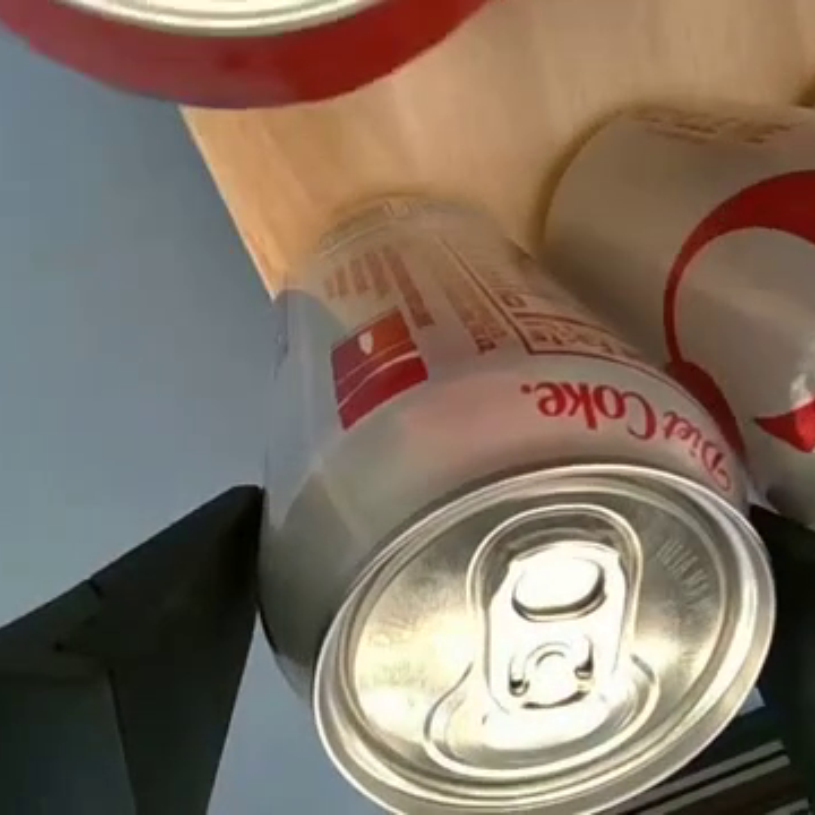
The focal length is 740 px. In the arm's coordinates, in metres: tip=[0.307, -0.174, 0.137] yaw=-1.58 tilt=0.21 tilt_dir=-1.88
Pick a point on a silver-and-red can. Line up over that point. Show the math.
Silver-and-red can: pixel (521, 596)
Where the gripper would land: (507, 536)
Error right in the picture ≈ -0.007 m
Error up in the picture ≈ 0.010 m (as if seen from straight overhead; perspective puts the point's pixel below the landing spot)
Picture right, in the arm's axes = (cos(yaw), sin(yaw)) = (cos(-1.58), sin(-1.58)) = (-0.009, -1.000)
Picture up, in the arm's axes = (-sin(yaw), cos(yaw)) = (1.000, -0.009)
Move = error right · picture right + error up · picture up = -0.007 · (-0.009, -1.000) + 0.010 · (1.000, -0.009) = (0.010, 0.007) m
Goal = tip + move = (0.307, -0.174) + (0.010, 0.007) = (0.317, -0.167) m
Length of the move = √(0.010² + 0.007²) = 0.012 m
Lined up already (within 0.02 m)? 0.012 < 0.02, so yes
